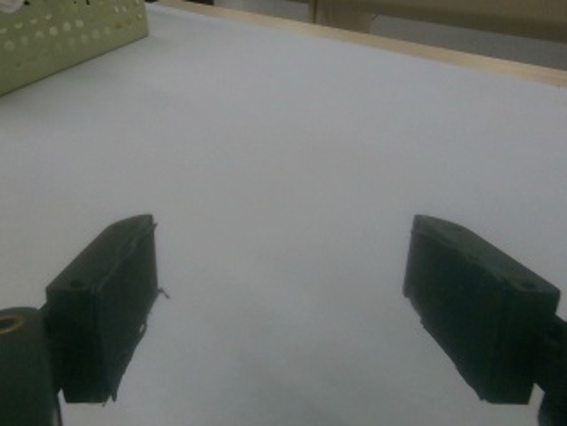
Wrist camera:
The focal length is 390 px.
dist point x=277, y=91 to point x=550, y=128?
A) 8.2 inches
B) 2.4 inches
C) 4.4 inches
A) 8.2 inches
Distance of point x=277, y=91 from the lens?
A) 4.6 inches
B) 7.9 inches
C) 22.9 inches
D) 13.4 inches
D) 13.4 inches
Find which of point x=316, y=331 and point x=183, y=50 lies farther from the camera.
A) point x=183, y=50
B) point x=316, y=331
A) point x=183, y=50
Estimate the camera's range to point x=550, y=128.
A) 19.3 inches
B) 11.6 inches
C) 4.3 inches
D) 7.0 inches
B) 11.6 inches
How much distance separates the camera from point x=73, y=318?
A) 0.7 inches
B) 4.5 inches
C) 1.4 inches
D) 2.5 inches
D) 2.5 inches
Find the distance between point x=316, y=331 and point x=183, y=50.
A) 7.5 inches
B) 14.1 inches
B) 14.1 inches
Compute the norm of the vector from point x=484, y=315 to point x=84, y=231.
A) 14.8 inches
B) 8.0 inches
C) 27.3 inches
D) 50.6 inches
B) 8.0 inches
Give me the depth of point x=484, y=315.
A) 1.4 inches
B) 2.9 inches
C) 2.0 inches
D) 0.9 inches
B) 2.9 inches
